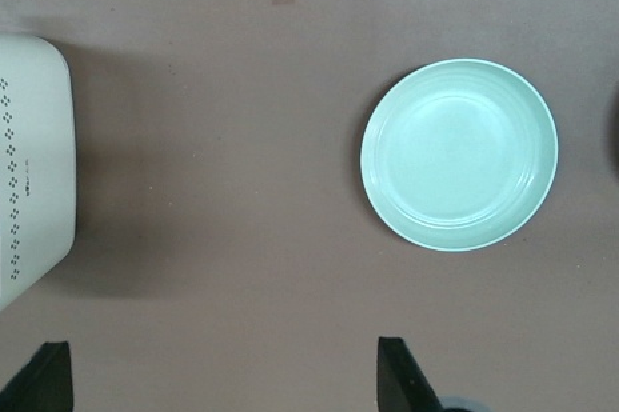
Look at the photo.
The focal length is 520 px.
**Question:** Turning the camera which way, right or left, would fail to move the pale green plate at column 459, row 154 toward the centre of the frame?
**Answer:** left

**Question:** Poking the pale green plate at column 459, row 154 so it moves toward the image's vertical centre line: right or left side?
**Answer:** right

